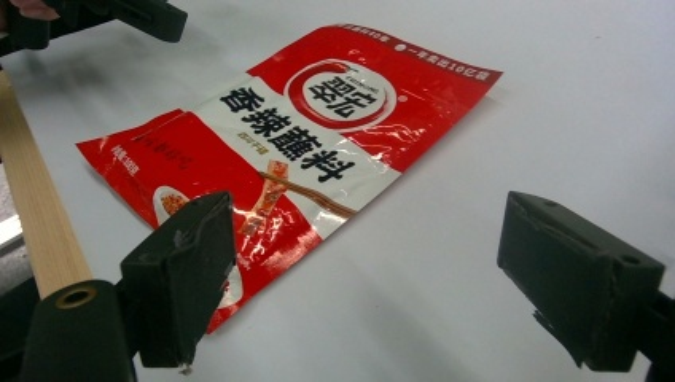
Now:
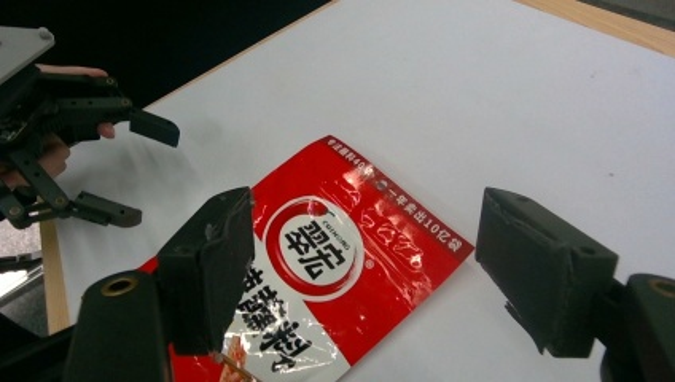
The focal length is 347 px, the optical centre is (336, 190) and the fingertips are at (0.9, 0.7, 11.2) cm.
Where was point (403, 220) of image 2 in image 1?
[427, 67]
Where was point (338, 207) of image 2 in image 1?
[360, 65]
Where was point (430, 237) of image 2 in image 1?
[457, 74]
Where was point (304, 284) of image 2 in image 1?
[336, 122]
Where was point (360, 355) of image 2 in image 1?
[409, 163]
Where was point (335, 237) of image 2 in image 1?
[361, 87]
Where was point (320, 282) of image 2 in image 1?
[353, 118]
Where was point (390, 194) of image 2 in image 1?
[410, 52]
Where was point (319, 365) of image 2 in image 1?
[366, 176]
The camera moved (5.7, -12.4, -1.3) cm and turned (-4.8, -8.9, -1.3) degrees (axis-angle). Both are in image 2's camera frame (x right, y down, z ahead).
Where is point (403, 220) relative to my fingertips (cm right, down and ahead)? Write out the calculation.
Match in image 1: (427, 67)
Lens distortion: small
With the camera's turn undone = (427, 67) rotated by (4.8, 8.9, 1.3) degrees = (496, 28)
Shift in y = 28 − 220 = -192 px
Pixels from centre = 28 − 190 = -162 px
Depth = (focal length × move down − pixels from centre × move ahead) ÷ shift = (347 × (-12.4) − (-162) × (-1.3)) ÷ (-192) = (-4302.8 − 210.6) ÷ (-192) = -4513.4 ÷ (-192) = 23.5 cm
Right of the camera = (x − centre x) × depth ÷ focal length = (403 − 336) × 23.5 ÷ 347 = 4.5 cm
Down from the camera = (y − centre y) × depth ÷ focal length = (220 − 190) × 23.5 ÷ 347 = 2.0 cm
From the fingertips = (right, down, depth) − fingertips = (4.5, 2.0, 23.5) − (0.9, 0.7, 11.2) = (3.6, 1.3, 12.3) cm
Between the fingers? no
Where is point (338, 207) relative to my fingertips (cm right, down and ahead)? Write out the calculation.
Match in image 1: (360, 65)
Lens distortion: small
With the camera's turn undone = (360, 65) rotated by (4.8, 8.9, 1.3) degrees = (420, 29)
Shift in y = 29 − 207 = -178 px
Pixels from centre = 29 − 190 = -161 px
Depth = (focal length × move down − pixels from centre × move ahead) ÷ shift = (347 × (-12.4) − (-161) × (-1.3)) ÷ (-178) = (-4302.8 − 209.3) ÷ (-178) = -4512.1 ÷ (-178) = 25.3 cm
Right of the camera = (x − centre x) × depth ÷ focal length = (338 − 336) × 25.3 ÷ 347 = 0.1 cm
Down from the camera = (y − centre y) × depth ÷ focal length = (207 − 190) × 25.3 ÷ 347 = 1.2 cm
From the fingertips = (right, down, depth) − fingertips = (0.1, 1.2, 25.3) − (0.9, 0.7, 11.2) = (-0.8, 0.5, 14.1) cm
Between the fingers? no
